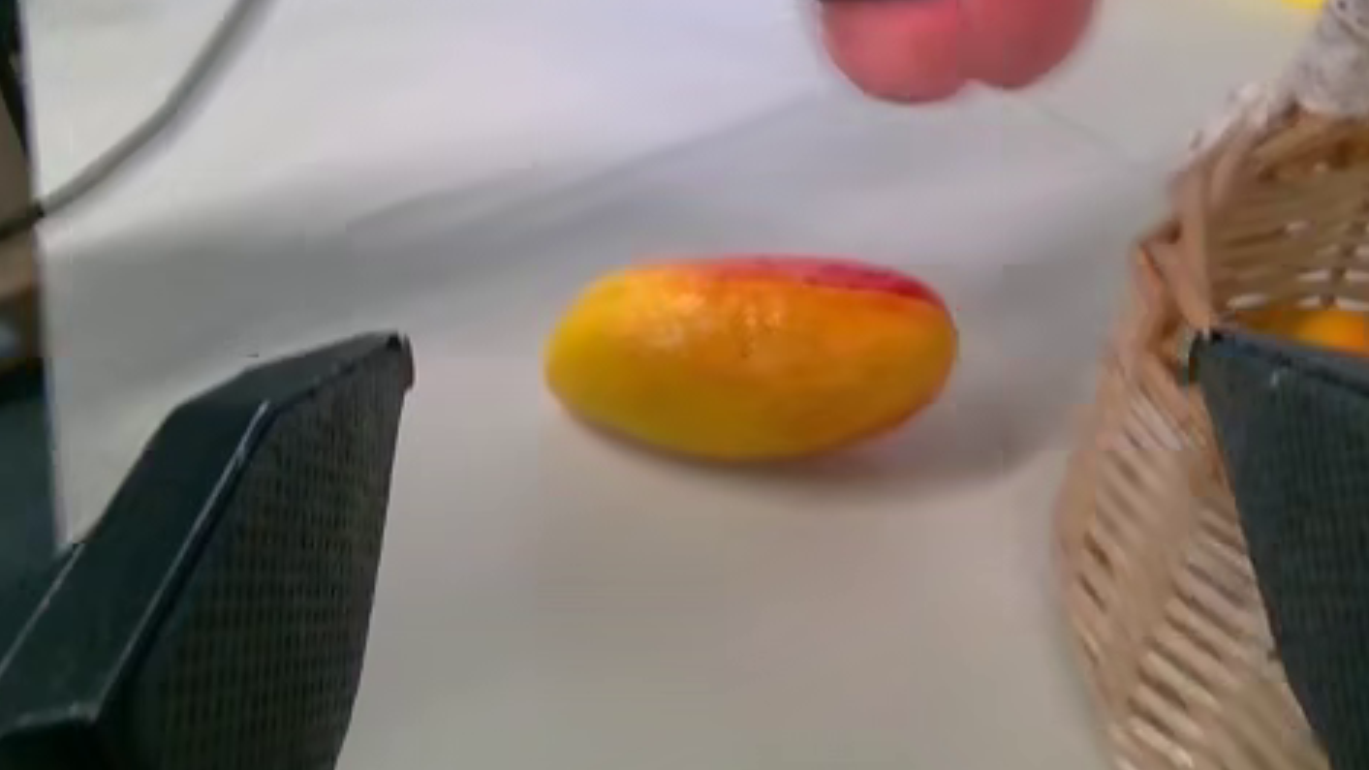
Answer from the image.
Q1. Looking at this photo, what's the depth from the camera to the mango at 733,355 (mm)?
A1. about 281 mm

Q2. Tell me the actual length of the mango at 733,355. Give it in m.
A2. about 0.104 m

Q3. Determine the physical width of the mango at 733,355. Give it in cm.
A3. about 5.1 cm

